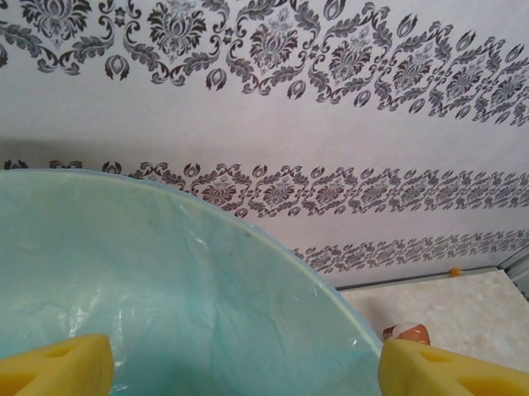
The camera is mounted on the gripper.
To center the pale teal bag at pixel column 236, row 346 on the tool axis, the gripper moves 0.2in to the left and 2.7in down.
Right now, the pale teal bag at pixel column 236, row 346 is 4.0in from the gripper tips.
